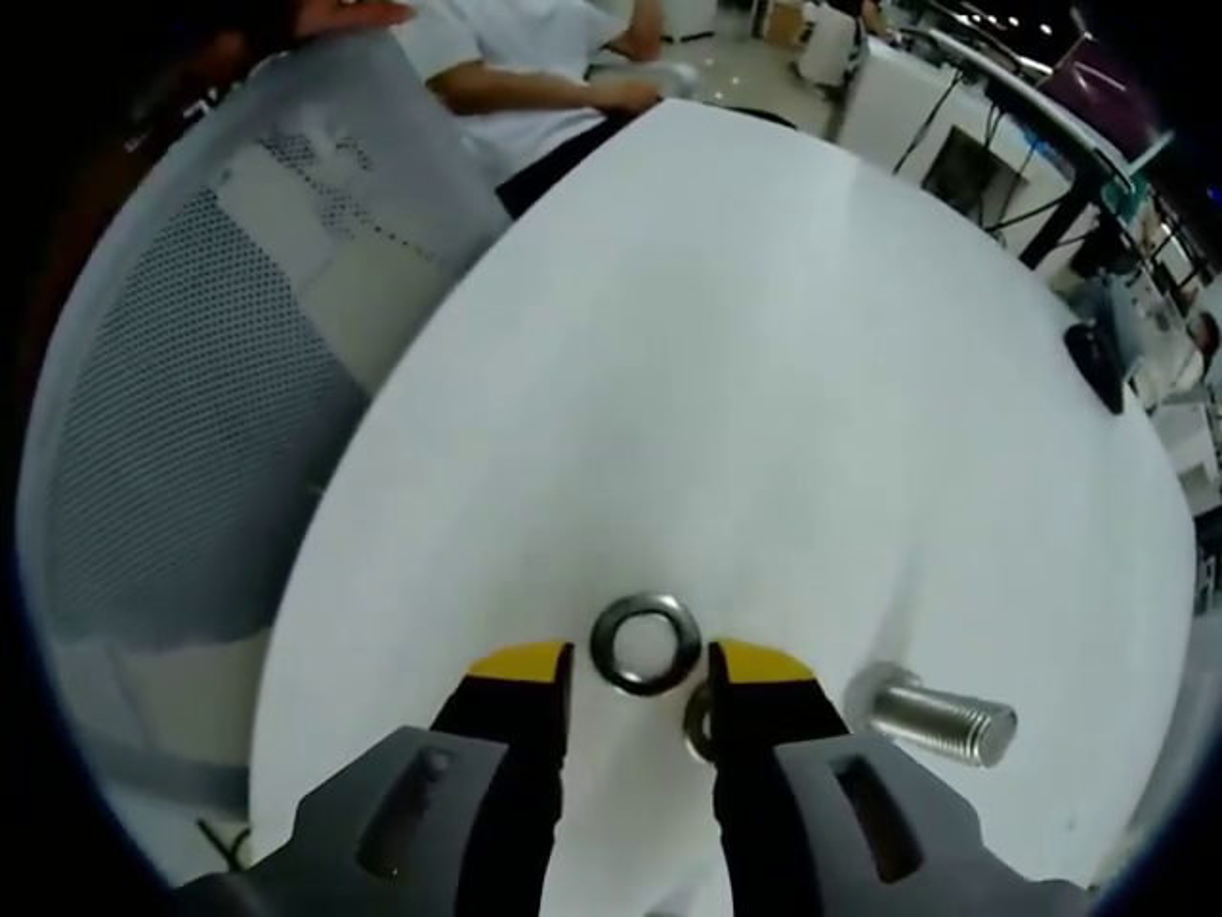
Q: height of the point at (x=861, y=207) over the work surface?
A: Roughly 0 mm.
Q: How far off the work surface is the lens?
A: Roughly 136 mm.
